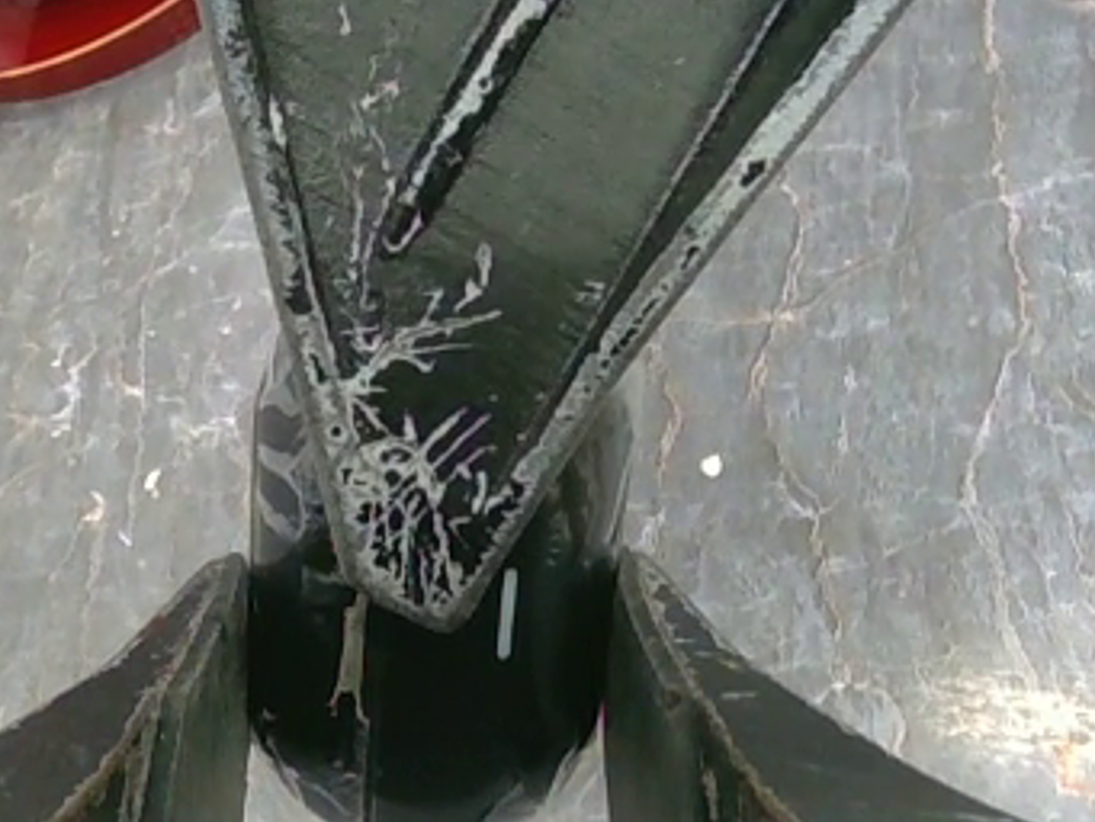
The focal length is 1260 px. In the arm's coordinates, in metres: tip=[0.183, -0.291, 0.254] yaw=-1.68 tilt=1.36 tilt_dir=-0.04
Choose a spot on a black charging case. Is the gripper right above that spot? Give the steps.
Black charging case: pixel (409, 778)
Where the gripper would land: (438, 585)
Gap right in the picture: about 0.001 m
Gap up in the picture: about -0.024 m
Picture right, in the arm's axes = (cos(yaw), sin(yaw)) = (cos(-1.68), sin(-1.68)) = (-0.109, -0.994)
Picture up, in the arm's axes = (-sin(yaw), cos(yaw)) = (0.994, -0.109)
Move = gap right * picture right + gap up * picture up = 0.001 * (-0.109, -0.994) + (-0.024) * (0.994, -0.109) = (-0.024, 0.002) m
Target = tip + move = (0.183, -0.291) + (-0.024, 0.002) = (0.159, -0.289) m
Length of the move = sqrt((-0.024)^2 + 0.002^2) = 0.024 m
Lined up (within 0.02 m)? 0.024 >= 0.02, so no
